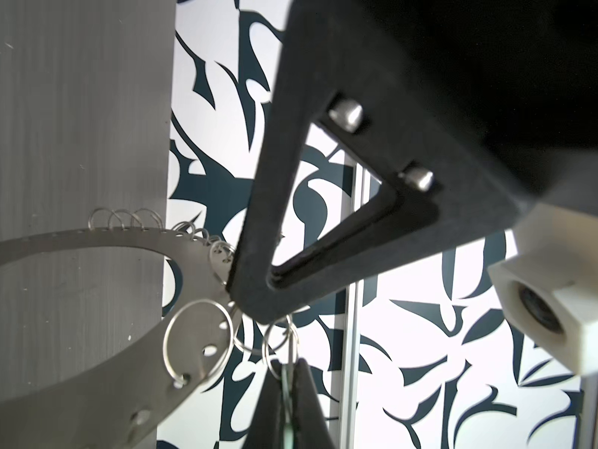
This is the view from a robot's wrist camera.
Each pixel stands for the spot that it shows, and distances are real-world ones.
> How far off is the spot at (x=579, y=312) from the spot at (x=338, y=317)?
About 523 mm
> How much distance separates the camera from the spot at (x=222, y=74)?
About 536 mm
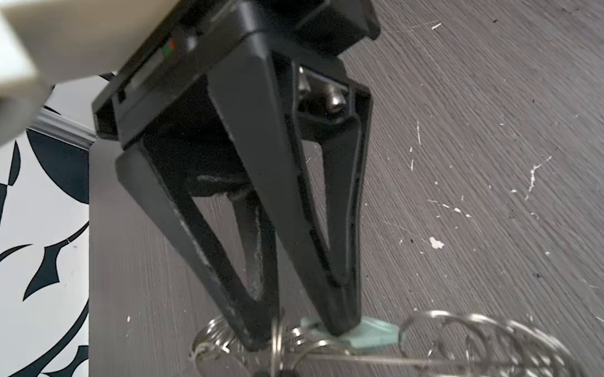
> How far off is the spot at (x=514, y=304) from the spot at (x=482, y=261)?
About 32 mm
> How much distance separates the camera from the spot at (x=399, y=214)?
About 321 mm
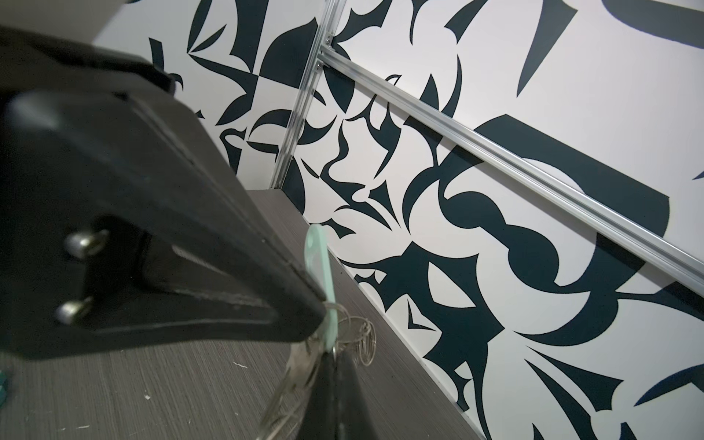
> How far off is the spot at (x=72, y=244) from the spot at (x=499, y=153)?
About 501 mm
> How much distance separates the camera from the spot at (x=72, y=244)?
About 57 mm
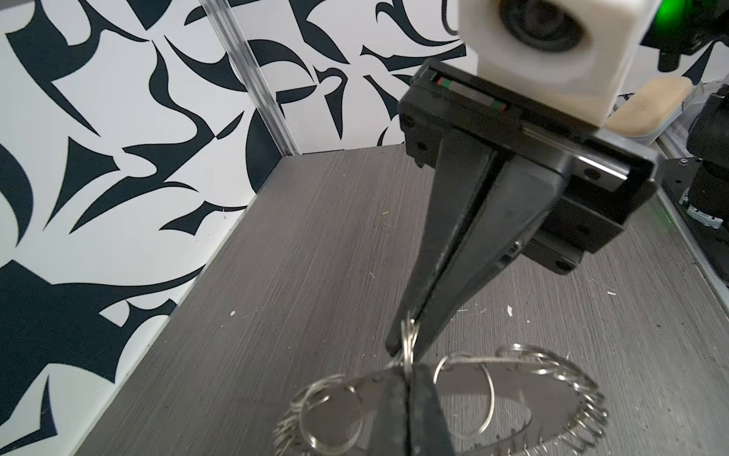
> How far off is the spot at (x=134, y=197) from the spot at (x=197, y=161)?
About 126 mm
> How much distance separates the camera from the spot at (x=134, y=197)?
About 525 mm
